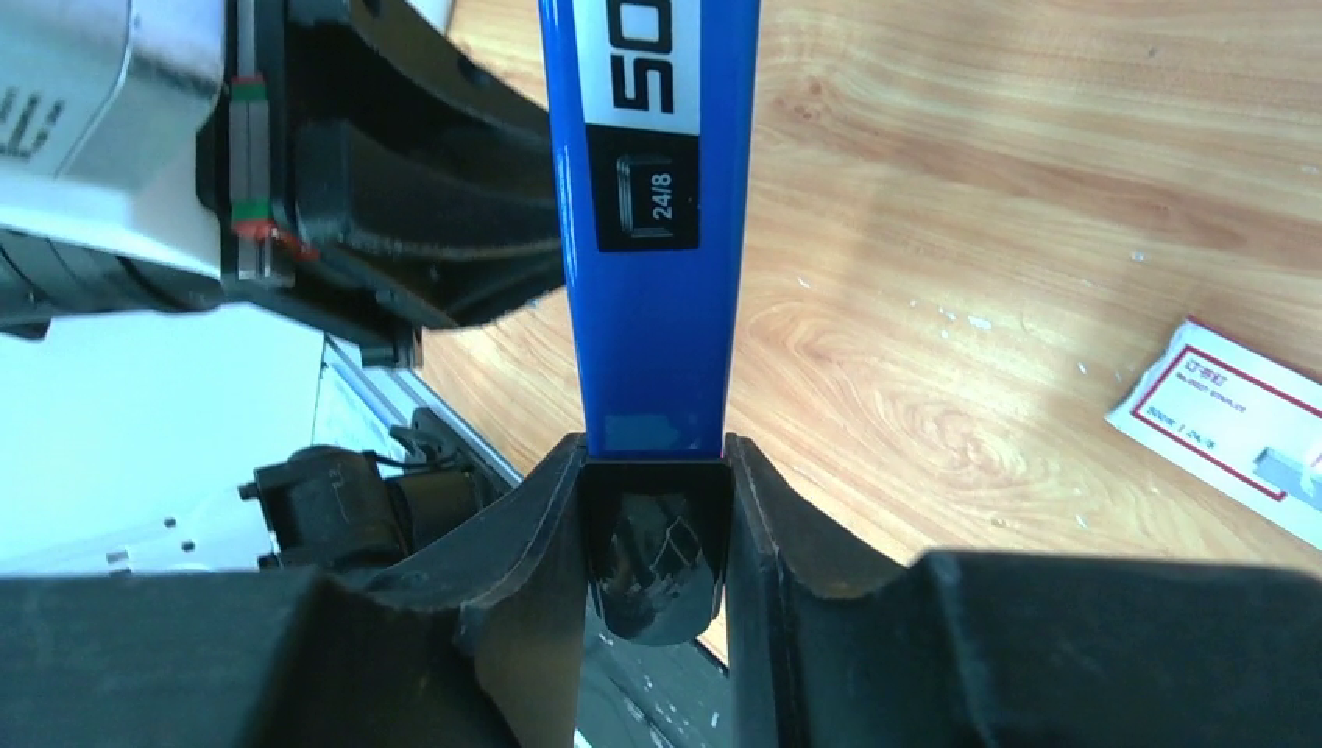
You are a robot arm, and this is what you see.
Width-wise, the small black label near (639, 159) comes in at 1.4 centimetres.
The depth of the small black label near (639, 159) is 8.9 centimetres.
